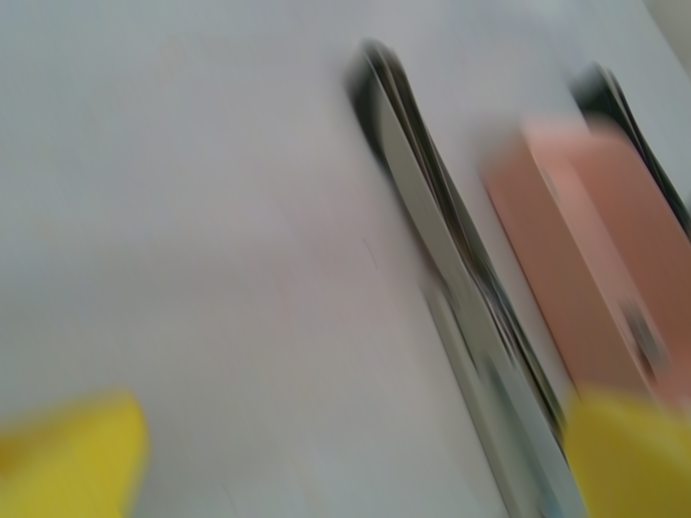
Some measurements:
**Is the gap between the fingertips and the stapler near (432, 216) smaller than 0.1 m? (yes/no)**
no

